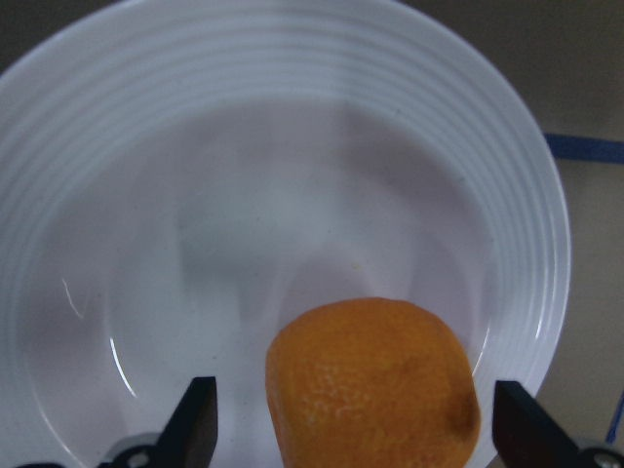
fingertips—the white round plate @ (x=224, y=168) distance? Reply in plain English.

From the fingertips, the distance to the white round plate @ (x=224, y=168) comes to 91 millimetres.

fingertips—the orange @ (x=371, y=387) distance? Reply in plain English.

From the fingertips, the distance to the orange @ (x=371, y=387) comes to 31 millimetres.

